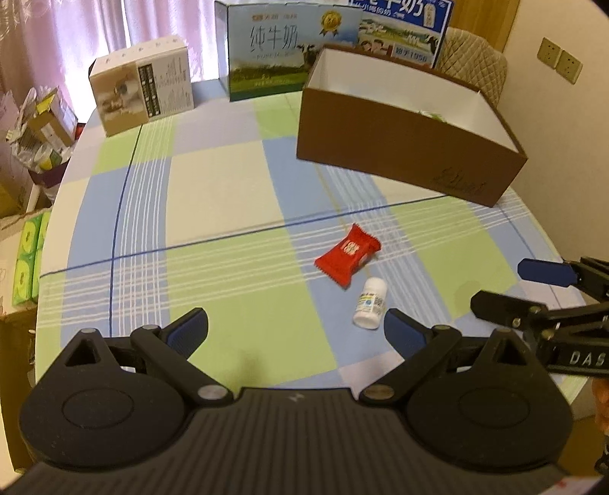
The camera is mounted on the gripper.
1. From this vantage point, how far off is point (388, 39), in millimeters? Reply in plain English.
The z-distance from the camera to point (388, 39) is 496 mm.
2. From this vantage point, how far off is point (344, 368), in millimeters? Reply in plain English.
The z-distance from the camera to point (344, 368) is 248 mm.
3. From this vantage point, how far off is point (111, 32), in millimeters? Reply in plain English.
The z-distance from the camera to point (111, 32) is 819 mm.
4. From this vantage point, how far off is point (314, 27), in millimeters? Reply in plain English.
The z-distance from the camera to point (314, 27) is 425 mm.
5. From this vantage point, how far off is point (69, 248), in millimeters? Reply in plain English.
The z-distance from the camera to point (69, 248) is 292 mm.
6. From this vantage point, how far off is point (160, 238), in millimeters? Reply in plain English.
The z-distance from the camera to point (160, 238) is 316 mm.
